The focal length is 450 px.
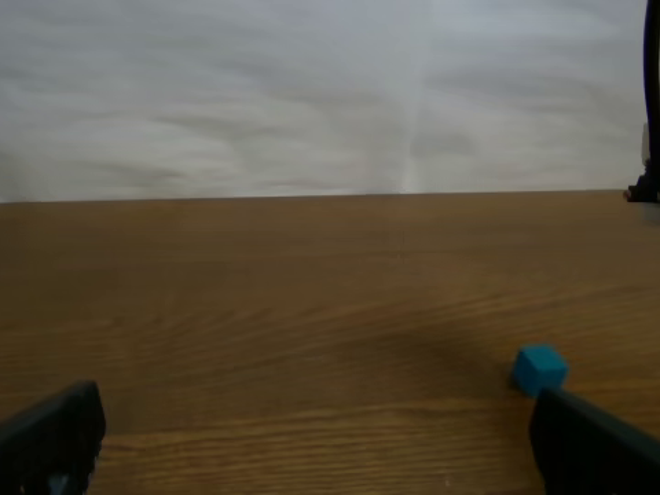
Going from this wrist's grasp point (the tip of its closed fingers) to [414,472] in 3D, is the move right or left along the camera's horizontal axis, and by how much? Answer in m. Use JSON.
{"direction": "right", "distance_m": 0.057}

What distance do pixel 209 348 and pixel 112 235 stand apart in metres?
0.239

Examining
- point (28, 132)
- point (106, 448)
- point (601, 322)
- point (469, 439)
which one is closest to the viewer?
point (106, 448)

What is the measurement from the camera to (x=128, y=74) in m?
0.526

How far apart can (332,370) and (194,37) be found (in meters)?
0.417

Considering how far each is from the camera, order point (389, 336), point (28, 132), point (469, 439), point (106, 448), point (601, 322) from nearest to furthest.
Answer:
point (106, 448), point (469, 439), point (389, 336), point (601, 322), point (28, 132)

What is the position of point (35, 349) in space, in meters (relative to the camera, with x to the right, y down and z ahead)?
(-0.238, 0.083, 0.348)

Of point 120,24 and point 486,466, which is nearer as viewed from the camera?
point 486,466

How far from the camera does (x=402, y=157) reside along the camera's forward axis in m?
0.656

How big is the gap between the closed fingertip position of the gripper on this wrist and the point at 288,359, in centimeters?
27.2

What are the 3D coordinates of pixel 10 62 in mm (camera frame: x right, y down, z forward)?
(-367, -212, 492)

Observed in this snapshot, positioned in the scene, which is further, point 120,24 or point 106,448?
point 120,24

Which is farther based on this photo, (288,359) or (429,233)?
(429,233)

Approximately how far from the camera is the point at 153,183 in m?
0.601

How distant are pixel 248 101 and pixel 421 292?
0.328 m

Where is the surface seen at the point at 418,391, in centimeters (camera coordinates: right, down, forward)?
(6.7, 10.9, 34.1)

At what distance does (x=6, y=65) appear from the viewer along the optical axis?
0.493 m

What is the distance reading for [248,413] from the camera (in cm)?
31.0

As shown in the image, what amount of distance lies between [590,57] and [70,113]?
27.43 inches

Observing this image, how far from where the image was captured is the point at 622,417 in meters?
0.333

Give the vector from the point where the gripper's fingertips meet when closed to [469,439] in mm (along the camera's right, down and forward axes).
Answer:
(99, 95, 210)

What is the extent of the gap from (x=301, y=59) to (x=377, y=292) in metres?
0.311

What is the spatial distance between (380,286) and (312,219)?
6.66 inches

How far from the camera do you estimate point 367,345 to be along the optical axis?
38.1 cm

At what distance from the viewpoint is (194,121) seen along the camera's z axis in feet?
1.872

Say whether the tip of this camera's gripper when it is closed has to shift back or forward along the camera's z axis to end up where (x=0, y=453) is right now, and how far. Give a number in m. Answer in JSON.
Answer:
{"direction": "back", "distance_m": 0.030}

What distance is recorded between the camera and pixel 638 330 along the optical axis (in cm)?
42.6
